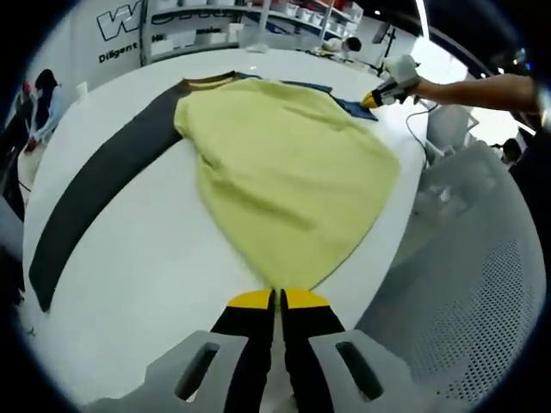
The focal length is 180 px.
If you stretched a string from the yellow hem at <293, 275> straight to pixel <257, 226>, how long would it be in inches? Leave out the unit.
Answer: 2.0
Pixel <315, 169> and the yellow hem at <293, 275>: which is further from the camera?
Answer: pixel <315, 169>
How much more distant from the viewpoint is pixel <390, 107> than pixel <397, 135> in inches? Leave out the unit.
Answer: 7.0
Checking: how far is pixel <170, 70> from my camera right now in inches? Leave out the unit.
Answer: 16.8
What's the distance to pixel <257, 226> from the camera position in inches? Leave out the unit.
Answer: 5.9
